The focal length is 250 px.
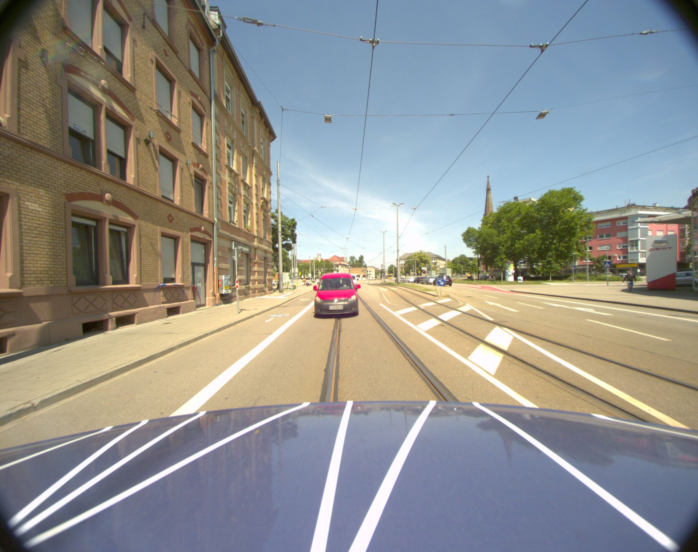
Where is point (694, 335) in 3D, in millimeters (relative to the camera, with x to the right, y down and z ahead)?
(8521, 1405, 6065)

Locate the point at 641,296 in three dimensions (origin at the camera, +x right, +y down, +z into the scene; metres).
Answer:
(17.83, 1.06, 15.02)

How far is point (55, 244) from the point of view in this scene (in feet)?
19.5

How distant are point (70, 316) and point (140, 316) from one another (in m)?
2.12

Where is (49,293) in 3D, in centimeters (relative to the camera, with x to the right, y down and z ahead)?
(-713, 35, 581)

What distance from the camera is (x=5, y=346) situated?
16.4 ft

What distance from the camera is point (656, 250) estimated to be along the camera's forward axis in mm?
21025

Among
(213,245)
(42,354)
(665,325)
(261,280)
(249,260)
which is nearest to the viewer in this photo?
(42,354)

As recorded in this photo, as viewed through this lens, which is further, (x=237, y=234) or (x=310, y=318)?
(x=237, y=234)

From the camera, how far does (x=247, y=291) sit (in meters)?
18.0

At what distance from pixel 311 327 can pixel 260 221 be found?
1494 centimetres

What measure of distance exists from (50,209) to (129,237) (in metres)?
2.22

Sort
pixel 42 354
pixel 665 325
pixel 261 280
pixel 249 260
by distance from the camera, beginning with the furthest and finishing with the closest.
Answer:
1. pixel 261 280
2. pixel 249 260
3. pixel 665 325
4. pixel 42 354

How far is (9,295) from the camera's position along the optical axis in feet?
16.7

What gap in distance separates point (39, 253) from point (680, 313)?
68.5 feet

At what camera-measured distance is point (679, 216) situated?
25.2 meters

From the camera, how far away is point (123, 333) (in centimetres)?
756

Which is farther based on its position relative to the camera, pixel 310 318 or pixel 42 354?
pixel 310 318

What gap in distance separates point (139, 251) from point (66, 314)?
114 inches

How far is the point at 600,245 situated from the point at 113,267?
92536mm

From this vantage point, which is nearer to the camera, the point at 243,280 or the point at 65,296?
the point at 65,296

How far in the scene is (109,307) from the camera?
729cm

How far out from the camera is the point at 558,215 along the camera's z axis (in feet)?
168
